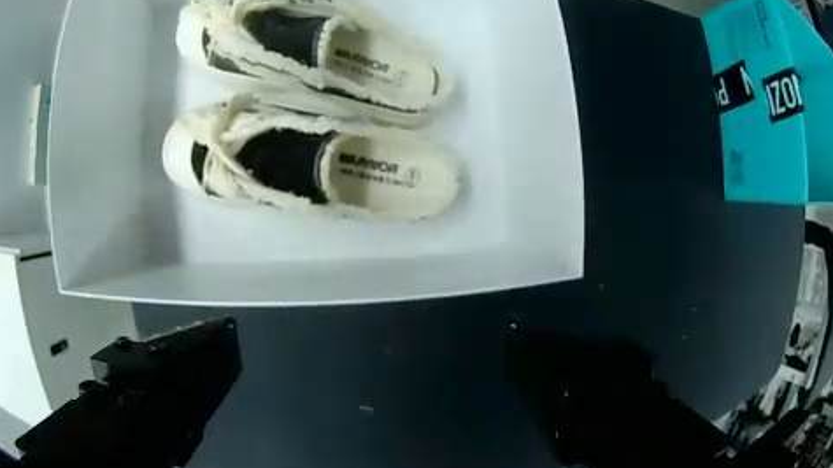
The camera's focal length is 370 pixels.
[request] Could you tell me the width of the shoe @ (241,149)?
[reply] 6.2 cm
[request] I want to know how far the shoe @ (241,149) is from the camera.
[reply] 27.4 cm
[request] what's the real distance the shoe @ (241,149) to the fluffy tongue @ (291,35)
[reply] 9.7 cm
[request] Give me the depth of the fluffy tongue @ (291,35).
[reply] 26.3 cm
